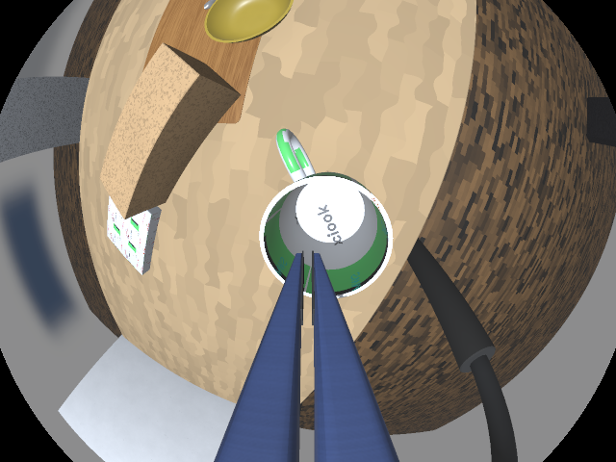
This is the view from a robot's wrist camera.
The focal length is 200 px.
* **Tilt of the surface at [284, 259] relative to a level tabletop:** 89 degrees
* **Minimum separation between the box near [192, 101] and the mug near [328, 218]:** 78 mm
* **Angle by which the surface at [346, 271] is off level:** 88 degrees
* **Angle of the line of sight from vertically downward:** 23 degrees
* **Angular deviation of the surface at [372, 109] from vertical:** 90 degrees
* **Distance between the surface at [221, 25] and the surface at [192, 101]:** 130 mm
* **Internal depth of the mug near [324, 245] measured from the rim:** 85 mm
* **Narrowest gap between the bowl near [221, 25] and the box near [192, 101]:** 29 mm
